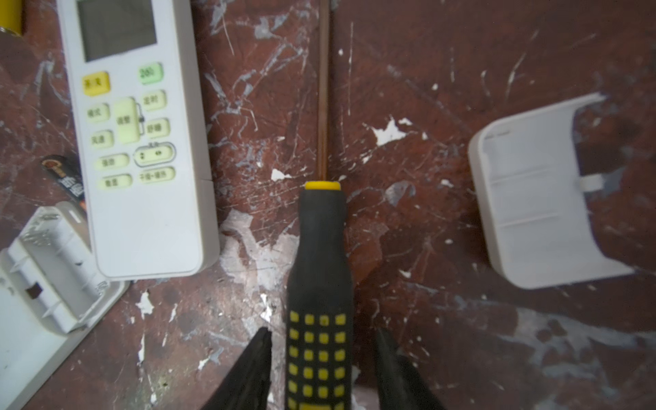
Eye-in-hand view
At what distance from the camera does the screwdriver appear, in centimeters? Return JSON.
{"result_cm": 8.2}
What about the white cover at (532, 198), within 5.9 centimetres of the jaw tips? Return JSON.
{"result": false}
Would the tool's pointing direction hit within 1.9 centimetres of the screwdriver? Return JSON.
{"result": false}
